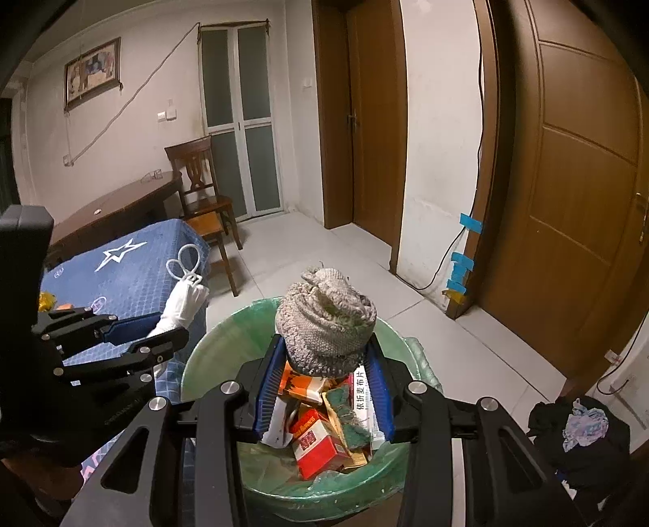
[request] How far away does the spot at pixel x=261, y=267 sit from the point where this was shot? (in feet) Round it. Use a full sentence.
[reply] The z-distance from the camera to the spot at pixel x=261, y=267 is 5 ft.
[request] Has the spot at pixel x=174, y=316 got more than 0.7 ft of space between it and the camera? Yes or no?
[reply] no
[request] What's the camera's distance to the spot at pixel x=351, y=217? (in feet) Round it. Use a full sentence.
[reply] The depth of the spot at pixel x=351, y=217 is 7 ft.
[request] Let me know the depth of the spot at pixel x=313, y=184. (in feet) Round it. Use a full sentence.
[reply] The camera depth at the spot at pixel x=313, y=184 is 7 ft.
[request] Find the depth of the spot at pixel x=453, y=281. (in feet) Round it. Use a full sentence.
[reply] The spot at pixel x=453, y=281 lies at roughly 4 ft from the camera.
